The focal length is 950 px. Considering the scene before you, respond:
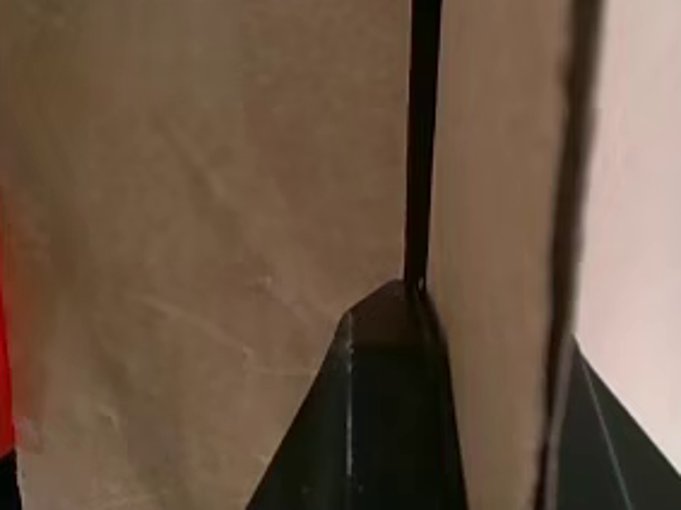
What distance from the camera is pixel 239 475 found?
0.11 metres

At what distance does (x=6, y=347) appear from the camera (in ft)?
0.40

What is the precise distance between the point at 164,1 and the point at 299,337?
0.04 meters

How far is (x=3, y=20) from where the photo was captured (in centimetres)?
10.6

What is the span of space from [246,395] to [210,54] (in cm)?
3.8

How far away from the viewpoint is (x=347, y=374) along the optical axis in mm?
75

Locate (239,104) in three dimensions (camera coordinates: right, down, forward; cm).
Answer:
(-1.0, -1.6, 9.9)

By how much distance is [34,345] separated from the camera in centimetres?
11.8

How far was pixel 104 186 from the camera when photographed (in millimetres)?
108

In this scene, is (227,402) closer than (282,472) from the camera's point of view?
No

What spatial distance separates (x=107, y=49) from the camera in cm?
10.2

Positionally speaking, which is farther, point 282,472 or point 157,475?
point 157,475

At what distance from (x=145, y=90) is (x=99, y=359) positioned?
1.32 inches

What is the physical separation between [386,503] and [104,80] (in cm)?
6.0

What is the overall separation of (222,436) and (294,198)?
30mm

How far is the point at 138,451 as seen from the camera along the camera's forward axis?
0.382 feet

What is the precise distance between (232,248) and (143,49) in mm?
23

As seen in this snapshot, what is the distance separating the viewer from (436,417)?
0.07m

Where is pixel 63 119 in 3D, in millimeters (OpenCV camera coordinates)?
(-31, -15, 107)

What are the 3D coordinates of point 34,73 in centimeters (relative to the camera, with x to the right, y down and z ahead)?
(-3.4, -2.0, 10.6)
